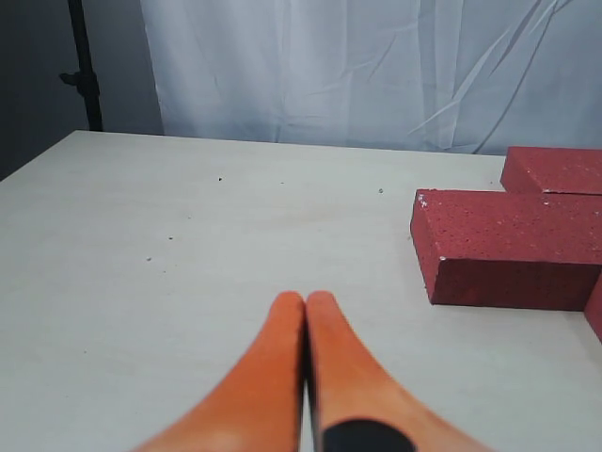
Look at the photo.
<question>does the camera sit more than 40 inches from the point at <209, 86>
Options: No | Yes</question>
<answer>No</answer>
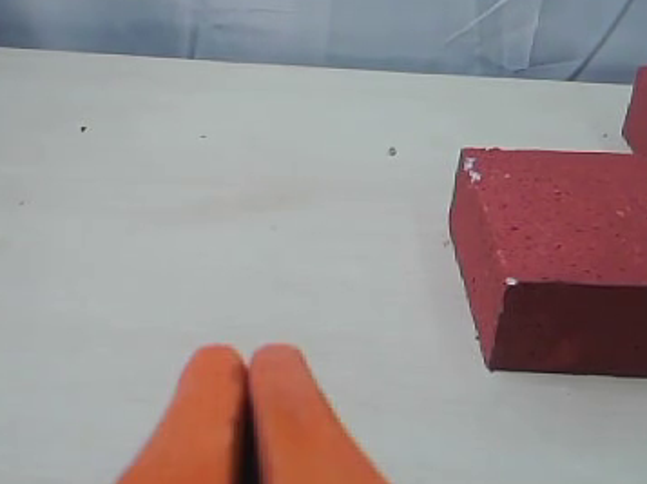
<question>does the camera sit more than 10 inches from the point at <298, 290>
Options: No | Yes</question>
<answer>Yes</answer>
